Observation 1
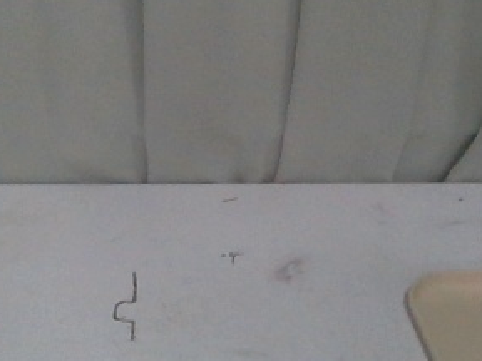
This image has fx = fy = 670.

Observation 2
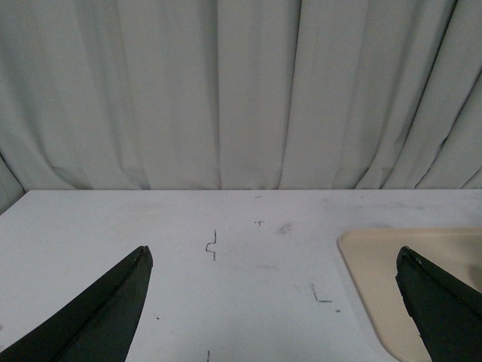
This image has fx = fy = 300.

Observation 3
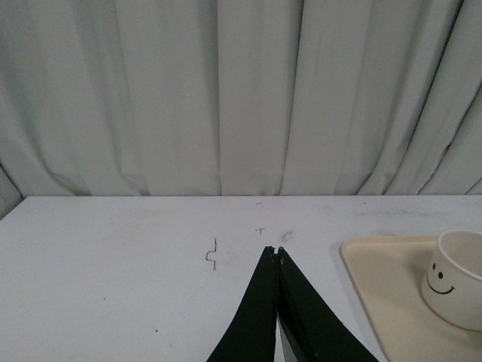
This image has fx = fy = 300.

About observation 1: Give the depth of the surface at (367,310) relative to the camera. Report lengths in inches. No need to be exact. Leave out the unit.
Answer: 19
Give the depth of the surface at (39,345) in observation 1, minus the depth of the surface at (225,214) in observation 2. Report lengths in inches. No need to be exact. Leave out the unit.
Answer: -4
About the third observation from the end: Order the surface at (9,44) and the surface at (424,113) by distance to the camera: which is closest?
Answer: surface at (9,44)
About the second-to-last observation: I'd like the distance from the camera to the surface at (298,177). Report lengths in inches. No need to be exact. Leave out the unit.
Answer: 23
